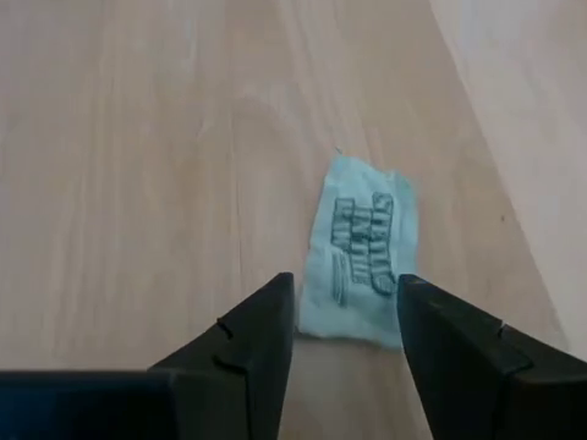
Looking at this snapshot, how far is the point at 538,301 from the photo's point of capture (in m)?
0.120

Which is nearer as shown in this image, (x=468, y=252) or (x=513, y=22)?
(x=468, y=252)

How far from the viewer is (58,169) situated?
0.121 meters

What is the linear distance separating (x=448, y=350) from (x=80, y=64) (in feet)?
0.484

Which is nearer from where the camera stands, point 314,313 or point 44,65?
point 314,313

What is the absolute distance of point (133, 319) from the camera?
10.4cm

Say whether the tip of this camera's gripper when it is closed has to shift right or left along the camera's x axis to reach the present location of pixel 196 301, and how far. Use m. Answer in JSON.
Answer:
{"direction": "left", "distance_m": 0.040}

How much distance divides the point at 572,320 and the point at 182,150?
13.4 cm

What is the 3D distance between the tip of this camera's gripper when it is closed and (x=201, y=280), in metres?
0.040

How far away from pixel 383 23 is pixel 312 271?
0.122 m

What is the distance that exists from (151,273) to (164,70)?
77 mm

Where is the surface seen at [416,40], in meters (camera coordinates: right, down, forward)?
(0.053, -0.078, 0.170)

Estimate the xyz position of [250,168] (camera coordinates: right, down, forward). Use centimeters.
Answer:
(-1.4, -1.7, 13.0)

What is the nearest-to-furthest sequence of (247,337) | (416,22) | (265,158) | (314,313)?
1. (247,337)
2. (314,313)
3. (265,158)
4. (416,22)

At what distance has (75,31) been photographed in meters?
0.148

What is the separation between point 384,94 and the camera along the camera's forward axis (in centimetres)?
15.3

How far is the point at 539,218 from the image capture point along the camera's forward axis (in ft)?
0.443

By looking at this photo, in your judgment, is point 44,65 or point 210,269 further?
point 44,65

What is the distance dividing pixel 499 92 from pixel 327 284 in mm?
116

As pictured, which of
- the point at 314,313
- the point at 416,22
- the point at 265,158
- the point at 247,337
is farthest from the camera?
the point at 416,22

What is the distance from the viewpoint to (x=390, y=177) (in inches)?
5.18

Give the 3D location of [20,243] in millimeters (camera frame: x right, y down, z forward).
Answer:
(-75, 7, 110)

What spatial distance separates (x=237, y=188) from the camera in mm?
126

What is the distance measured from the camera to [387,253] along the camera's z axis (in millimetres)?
119

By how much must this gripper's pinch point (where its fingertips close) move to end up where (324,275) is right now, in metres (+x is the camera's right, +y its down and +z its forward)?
(-0.005, -0.003, 0.005)

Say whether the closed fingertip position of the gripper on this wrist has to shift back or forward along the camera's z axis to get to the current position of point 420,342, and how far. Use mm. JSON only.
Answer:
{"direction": "back", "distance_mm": 20}

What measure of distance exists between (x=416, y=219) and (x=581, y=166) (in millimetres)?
78
